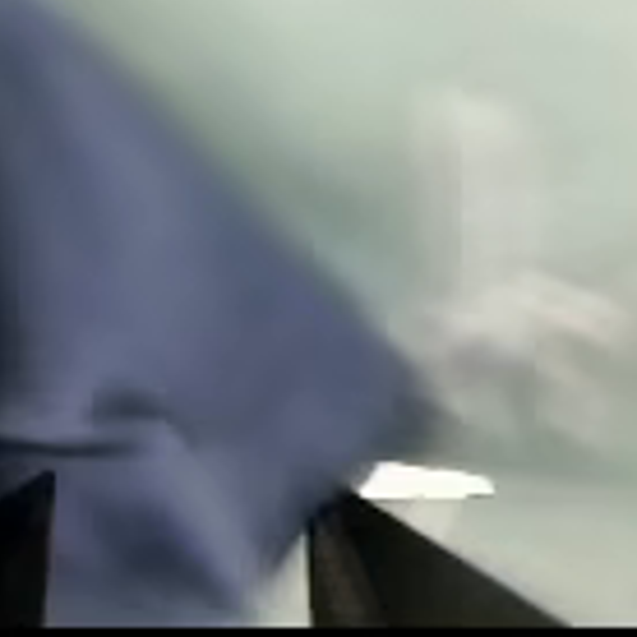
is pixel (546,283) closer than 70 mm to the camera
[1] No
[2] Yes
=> [1]
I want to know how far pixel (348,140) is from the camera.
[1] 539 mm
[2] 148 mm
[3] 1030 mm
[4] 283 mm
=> [2]
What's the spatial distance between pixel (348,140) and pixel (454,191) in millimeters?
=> 16 mm.
